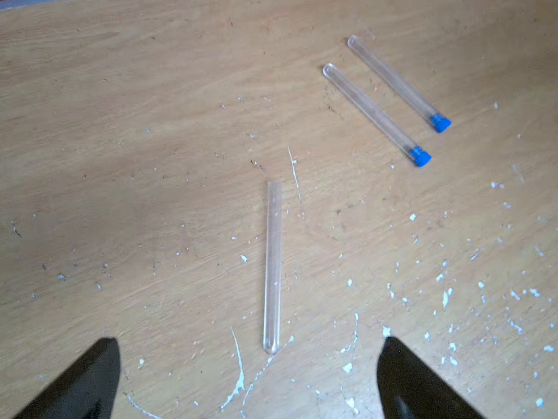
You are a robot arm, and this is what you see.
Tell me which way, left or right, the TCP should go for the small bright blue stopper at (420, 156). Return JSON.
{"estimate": "right"}
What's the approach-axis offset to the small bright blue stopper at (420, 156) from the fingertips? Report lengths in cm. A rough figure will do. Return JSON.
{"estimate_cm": 24}
